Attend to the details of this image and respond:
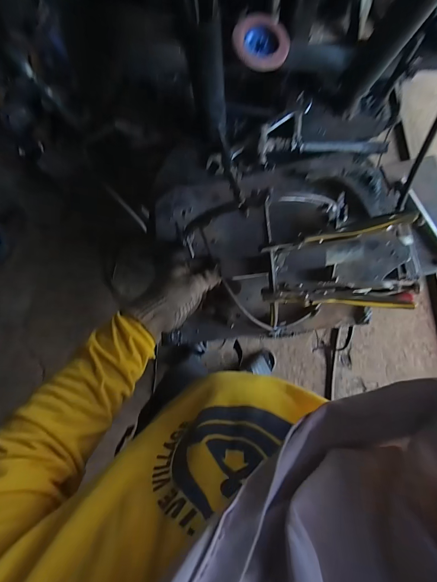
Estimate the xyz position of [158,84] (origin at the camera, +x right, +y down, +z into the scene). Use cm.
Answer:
(-11.4, -38.9, 54.1)

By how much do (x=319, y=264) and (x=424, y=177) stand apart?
2.080ft

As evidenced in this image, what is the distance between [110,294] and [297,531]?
1.347 meters

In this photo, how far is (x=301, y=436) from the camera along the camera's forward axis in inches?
7.72

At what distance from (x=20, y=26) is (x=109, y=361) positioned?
1.805 m

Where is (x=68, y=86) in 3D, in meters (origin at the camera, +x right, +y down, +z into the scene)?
(-0.767, -1.048, 1.466)

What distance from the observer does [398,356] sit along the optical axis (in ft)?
4.109

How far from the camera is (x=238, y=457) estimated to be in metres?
0.257

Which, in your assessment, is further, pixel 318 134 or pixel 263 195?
pixel 318 134

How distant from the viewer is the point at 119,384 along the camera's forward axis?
1.139 feet

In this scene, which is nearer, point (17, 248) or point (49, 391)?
point (49, 391)

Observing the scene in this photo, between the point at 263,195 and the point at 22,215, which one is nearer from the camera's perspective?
the point at 263,195

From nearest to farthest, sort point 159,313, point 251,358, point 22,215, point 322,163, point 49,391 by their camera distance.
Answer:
1. point 49,391
2. point 159,313
3. point 322,163
4. point 251,358
5. point 22,215

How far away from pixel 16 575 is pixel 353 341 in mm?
1349

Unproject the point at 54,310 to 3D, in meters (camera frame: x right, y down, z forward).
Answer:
(-0.755, 0.091, 1.321)

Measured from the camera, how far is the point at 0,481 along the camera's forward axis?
0.239 m

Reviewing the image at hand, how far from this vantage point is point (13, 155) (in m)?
1.350

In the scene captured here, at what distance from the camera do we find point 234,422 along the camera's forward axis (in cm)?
29.8

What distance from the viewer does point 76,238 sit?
1337 mm

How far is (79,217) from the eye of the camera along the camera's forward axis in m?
1.320

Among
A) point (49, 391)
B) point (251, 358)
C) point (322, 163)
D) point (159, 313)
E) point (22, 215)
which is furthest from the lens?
point (22, 215)

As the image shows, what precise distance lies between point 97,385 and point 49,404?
4.8 cm

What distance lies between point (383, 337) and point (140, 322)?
4.105 ft
